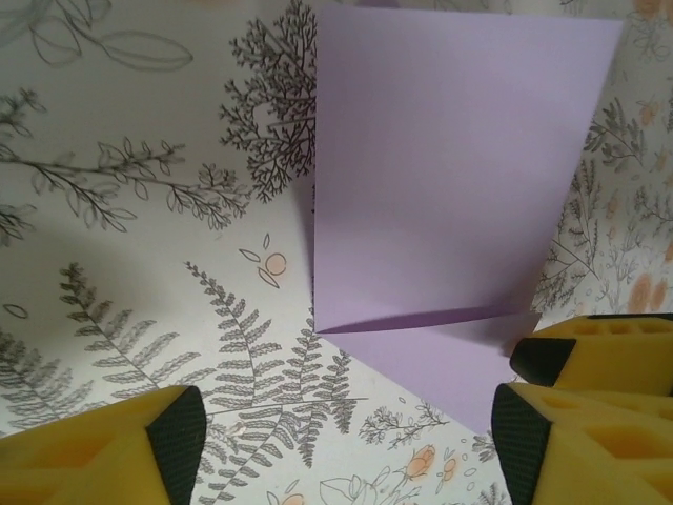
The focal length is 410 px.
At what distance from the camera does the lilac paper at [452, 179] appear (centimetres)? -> Around 14.1 cm.
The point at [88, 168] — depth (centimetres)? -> Around 9.9 cm.
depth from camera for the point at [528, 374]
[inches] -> Around 6.7 in.
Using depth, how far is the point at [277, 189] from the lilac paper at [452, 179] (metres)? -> Around 0.060 m.
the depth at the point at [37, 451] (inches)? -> Around 2.6 in.
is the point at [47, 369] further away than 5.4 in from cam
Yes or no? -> No.
